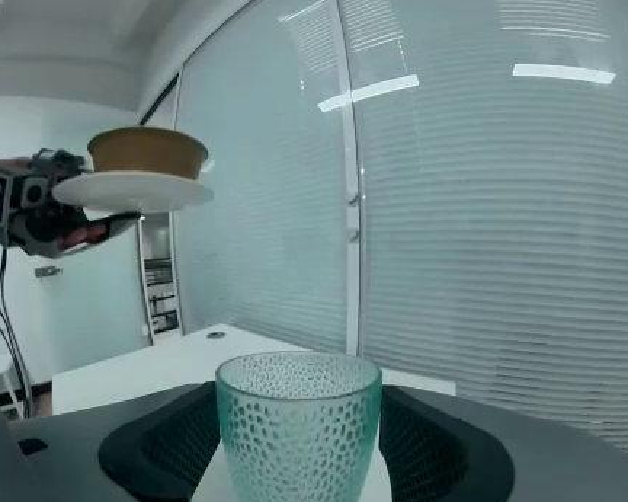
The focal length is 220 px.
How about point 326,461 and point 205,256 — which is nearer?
point 326,461

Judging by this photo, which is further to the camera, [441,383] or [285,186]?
[285,186]

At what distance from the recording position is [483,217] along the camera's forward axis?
0.440 metres

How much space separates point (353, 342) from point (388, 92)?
0.709 metres

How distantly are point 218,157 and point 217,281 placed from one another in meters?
0.576

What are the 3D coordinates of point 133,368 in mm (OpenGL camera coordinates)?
(-474, -302, -416)

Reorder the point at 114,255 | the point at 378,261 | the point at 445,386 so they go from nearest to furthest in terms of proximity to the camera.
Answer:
1. the point at 445,386
2. the point at 378,261
3. the point at 114,255

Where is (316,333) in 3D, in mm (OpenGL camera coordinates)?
(9, -270, -684)

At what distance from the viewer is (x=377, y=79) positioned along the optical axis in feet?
1.827

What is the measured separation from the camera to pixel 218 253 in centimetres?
94.3

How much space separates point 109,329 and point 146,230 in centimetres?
122.8

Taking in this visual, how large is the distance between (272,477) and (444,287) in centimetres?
54.0

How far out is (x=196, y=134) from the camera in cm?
103.0

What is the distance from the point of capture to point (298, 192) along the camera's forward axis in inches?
27.87

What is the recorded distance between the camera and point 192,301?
1100mm

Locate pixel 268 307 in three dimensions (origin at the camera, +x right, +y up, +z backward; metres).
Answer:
(-0.172, -0.213, -0.792)

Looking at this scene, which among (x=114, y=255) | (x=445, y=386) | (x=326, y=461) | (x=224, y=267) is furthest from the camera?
(x=114, y=255)

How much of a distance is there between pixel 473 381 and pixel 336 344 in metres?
0.397

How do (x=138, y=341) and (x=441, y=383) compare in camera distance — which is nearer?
(x=441, y=383)

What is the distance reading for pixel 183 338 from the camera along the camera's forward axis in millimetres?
638

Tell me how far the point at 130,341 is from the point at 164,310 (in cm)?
68.0

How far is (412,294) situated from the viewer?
0.526m

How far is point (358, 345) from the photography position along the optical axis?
580 mm
